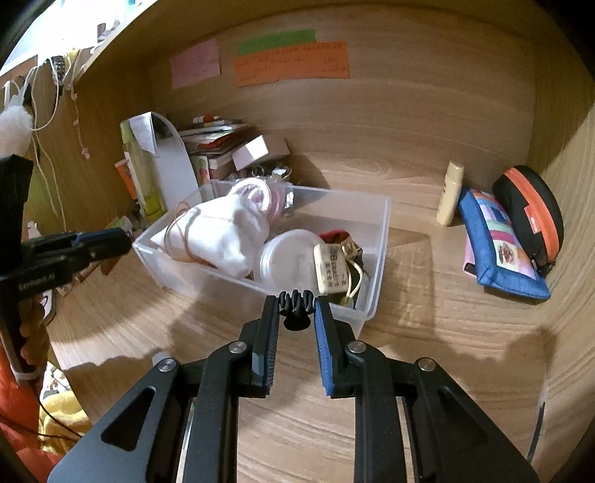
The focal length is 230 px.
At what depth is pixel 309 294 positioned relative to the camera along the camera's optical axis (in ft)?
0.39

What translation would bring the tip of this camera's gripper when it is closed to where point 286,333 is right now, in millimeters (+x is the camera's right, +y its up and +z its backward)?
(-9, -46, -81)

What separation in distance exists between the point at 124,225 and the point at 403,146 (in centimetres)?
52.9

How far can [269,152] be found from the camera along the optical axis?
1.105ft

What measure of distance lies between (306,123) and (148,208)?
349 mm

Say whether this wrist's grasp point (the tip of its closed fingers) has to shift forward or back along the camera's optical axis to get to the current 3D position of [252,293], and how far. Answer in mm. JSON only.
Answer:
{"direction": "forward", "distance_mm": 42}

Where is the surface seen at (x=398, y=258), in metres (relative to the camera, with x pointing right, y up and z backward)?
(0.132, -0.014, -0.272)

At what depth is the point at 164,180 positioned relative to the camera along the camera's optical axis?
38.9 centimetres

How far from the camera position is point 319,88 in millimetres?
301

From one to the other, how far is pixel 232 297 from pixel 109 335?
19.4cm

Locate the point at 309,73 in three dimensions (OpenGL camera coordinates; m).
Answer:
(0.025, 0.276, -0.289)

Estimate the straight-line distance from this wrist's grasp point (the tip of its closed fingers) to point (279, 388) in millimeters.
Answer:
93

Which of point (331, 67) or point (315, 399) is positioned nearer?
point (315, 399)

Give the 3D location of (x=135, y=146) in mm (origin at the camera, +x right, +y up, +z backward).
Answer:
(-301, 192, -328)

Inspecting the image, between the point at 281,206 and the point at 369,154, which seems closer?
the point at 281,206

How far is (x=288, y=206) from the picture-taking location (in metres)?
0.27

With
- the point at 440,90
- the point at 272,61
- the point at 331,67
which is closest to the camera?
the point at 440,90

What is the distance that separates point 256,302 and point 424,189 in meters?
0.33

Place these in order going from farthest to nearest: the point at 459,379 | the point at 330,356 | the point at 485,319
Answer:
the point at 485,319 → the point at 459,379 → the point at 330,356

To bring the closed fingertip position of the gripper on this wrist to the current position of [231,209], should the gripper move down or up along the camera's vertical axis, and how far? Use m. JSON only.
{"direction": "up", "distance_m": 0.071}

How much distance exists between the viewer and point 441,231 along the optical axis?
0.30m

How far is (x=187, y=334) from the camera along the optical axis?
0.702ft

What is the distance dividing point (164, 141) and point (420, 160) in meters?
0.43

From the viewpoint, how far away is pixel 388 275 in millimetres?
253

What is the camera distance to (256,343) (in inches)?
3.09

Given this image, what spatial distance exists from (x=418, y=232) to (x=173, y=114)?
0.56 meters

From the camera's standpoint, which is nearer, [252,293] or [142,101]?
[252,293]
